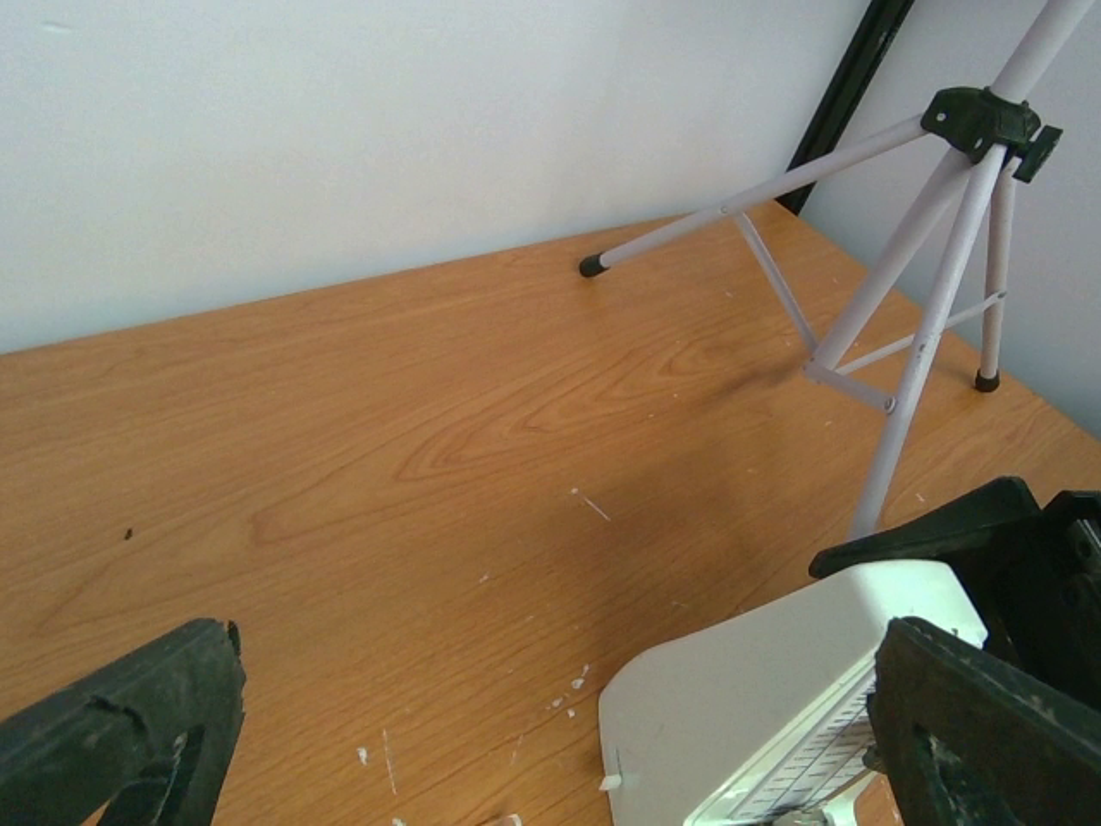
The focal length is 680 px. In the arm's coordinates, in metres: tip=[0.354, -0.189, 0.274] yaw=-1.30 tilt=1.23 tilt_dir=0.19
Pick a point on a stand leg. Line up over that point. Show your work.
Stand leg: at (981, 188)
Going straight down, the gripper lands: below the image
Gap right in the image ≈ 0.250 m
Gap up in the image ≈ 0.308 m
Image right, in the arm's axes = (cos(yaw), sin(yaw)) = (cos(-1.30), sin(-1.30)) = (0.267, -0.964)
Image up, in the arm's axes = (-sin(yaw), cos(yaw)) = (0.964, 0.267)
Move = gap right · image right + gap up · image up = 0.250 · (0.267, -0.964) + 0.308 · (0.964, 0.267) = (0.364, -0.159) m
Target = tip + move = (0.354, -0.189) + (0.364, -0.159) = (0.718, -0.348) m
Length of the move = √(0.364² + (-0.159)²) = 0.397 m
Already lined up (within 0.02 m)? 0.397 ≥ 0.02, so no
